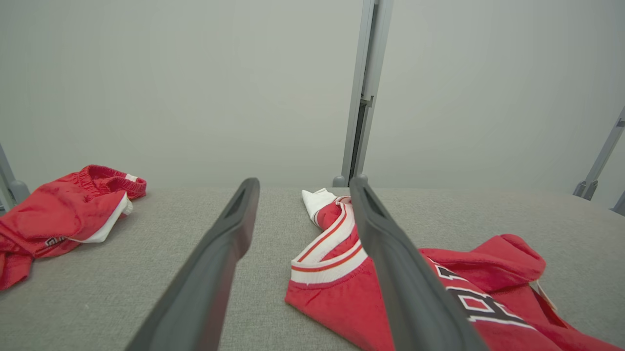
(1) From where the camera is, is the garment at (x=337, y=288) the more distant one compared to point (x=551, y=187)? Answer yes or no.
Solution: No
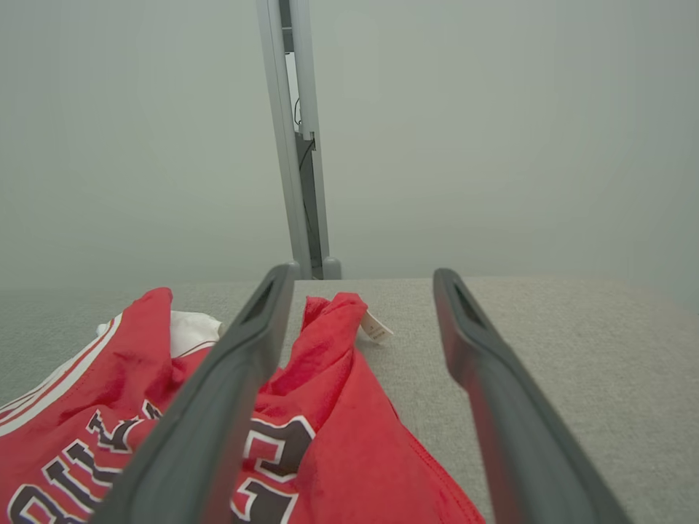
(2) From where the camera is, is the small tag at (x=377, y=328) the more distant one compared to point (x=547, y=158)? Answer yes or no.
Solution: No
